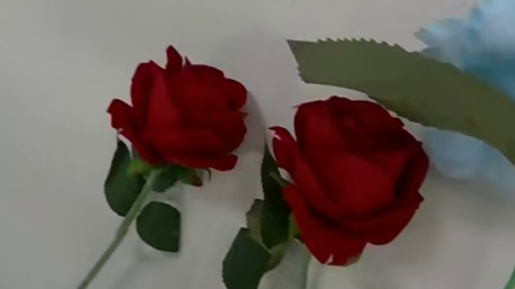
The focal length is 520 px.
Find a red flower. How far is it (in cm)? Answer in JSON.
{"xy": [350, 177], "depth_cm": 25.4}
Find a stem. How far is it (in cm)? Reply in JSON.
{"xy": [122, 233], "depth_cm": 37.0}
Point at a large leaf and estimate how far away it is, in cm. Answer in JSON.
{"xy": [407, 84], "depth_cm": 20.0}
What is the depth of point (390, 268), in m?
0.298
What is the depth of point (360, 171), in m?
0.252
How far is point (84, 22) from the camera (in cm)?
46.4
